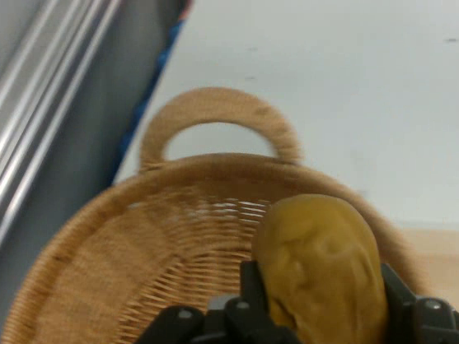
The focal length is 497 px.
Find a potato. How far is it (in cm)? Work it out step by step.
Pixel: (322, 275)
Opposite edges: (265, 289), (381, 272)
Span in pixels = sqrt((381 - 265)^2 + (289 - 272)^2) = 117 px
Real span: about 3.7 cm
Distance = focal length * real span / span in pixels = 497 * 3.7 / 117 = 15.7 cm
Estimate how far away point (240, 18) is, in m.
0.512
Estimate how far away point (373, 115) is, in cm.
42.5
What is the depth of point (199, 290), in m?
0.364
